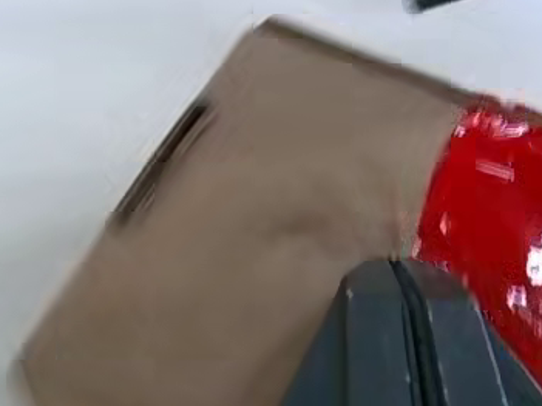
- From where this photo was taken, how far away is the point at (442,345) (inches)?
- 2.5 inches
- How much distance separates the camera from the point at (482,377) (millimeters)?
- 60 millimeters
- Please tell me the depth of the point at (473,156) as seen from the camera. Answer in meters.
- 0.122 meters
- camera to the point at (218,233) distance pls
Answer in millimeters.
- 109 millimeters
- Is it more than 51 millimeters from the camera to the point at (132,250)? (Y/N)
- Y
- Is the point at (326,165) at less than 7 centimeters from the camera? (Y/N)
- N
